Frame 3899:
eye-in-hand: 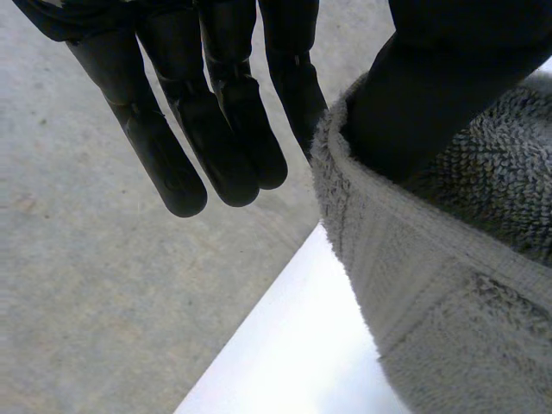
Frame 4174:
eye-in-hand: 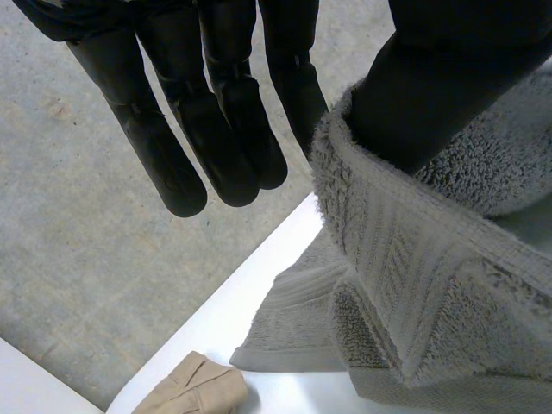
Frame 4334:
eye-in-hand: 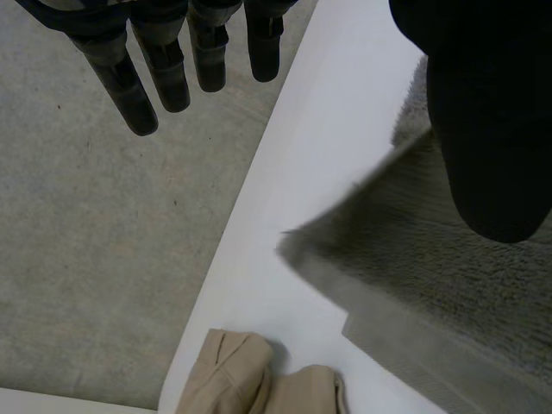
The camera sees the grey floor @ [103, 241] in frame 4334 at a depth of 55.8 cm.
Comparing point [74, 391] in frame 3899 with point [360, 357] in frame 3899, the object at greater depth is point [74, 391] in frame 3899.
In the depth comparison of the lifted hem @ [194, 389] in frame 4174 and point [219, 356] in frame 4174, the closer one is the lifted hem @ [194, 389] in frame 4174.
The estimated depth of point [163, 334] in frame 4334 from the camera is 60.4 cm.
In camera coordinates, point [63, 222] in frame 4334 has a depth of 53.5 cm.
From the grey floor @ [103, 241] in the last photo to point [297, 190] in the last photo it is 36.2 cm.
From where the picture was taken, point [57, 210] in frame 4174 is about 55.7 cm away.
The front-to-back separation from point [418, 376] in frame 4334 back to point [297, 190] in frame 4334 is 22.1 cm.
